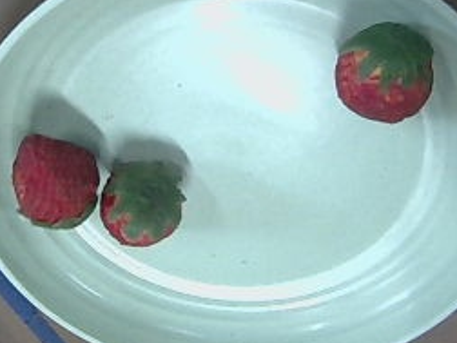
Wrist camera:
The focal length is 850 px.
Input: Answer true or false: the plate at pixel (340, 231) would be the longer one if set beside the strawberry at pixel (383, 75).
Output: True
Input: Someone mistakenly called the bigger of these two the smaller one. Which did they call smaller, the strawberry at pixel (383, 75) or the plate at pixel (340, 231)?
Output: The plate
